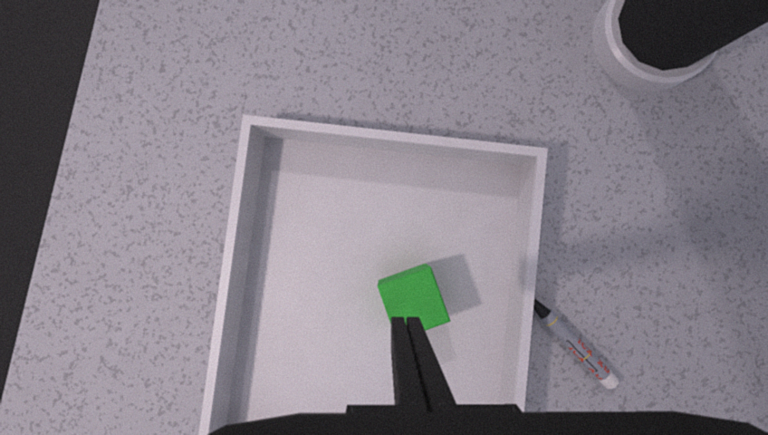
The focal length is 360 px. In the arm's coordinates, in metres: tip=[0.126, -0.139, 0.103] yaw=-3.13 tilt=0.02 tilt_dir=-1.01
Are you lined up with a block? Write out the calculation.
Block: at (414, 296)
Spot straight below the gripper: (398, 302)
Gap right in the image: about 0.011 m
Gap up in the image: about 0.004 m
Image right, in the arm's axes = (cos(yaw), sin(yaw)) = (cos(-3.13), sin(-3.13)) = (-1.000, -0.012)
Image up, in the arm's axes = (-sin(yaw), cos(yaw)) = (0.012, -1.000)
Move = gap right * image right + gap up * image up = 0.011 * (-1.000, -0.012) + 0.004 * (0.012, -1.000) = (-0.011, -0.004) m
Goal = tip + move = (0.126, -0.139) + (-0.011, -0.004) = (0.115, -0.143) m
Distance to move = sqrt((-0.011)^2 + (-0.004)^2) = 0.012 m
Lined up (within 0.02 m)? 0.012 < 0.02, so yes
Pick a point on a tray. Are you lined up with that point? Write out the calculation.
Tray: at (354, 236)
Spot straight below the gripper: (398, 302)
Gap right in the image: about -0.033 m
Gap up in the image: about 0.044 m
Image right, in the arm's axes = (cos(yaw), sin(yaw)) = (cos(-3.13), sin(-3.13)) = (-1.000, -0.012)
Image up, in the arm's axes = (-sin(yaw), cos(yaw)) = (0.012, -1.000)
Move = gap right * image right + gap up * image up = -0.033 * (-1.000, -0.012) + 0.044 * (0.012, -1.000) = (0.034, -0.044) m
Goal = tip + move = (0.126, -0.139) + (0.034, -0.044) = (0.160, -0.183) m
Distance to move = sqrt(0.034^2 + (-0.044)^2) = 0.056 m
Lined up (within 0.02 m)? 0.056 >= 0.02, so no
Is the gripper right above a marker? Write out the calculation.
Marker: at (576, 345)
Spot straight below the gripper: (398, 302)
Gap right in the image: about 0.134 m
Gap up in the image: about -0.038 m
Image right, in the arm's axes = (cos(yaw), sin(yaw)) = (cos(-3.13), sin(-3.13)) = (-1.000, -0.012)
Image up, in the arm's axes = (-sin(yaw), cos(yaw)) = (0.012, -1.000)
Move = gap right * image right + gap up * image up = 0.134 * (-1.000, -0.012) + (-0.038) * (0.012, -1.000) = (-0.134, 0.036) m
Goal = tip + move = (0.126, -0.139) + (-0.134, 0.036) = (-0.008, -0.103) m
Distance to move = sqrt((-0.134)^2 + 0.036^2) = 0.139 m
Lined up (within 0.02 m)? 0.139 >= 0.02, so no
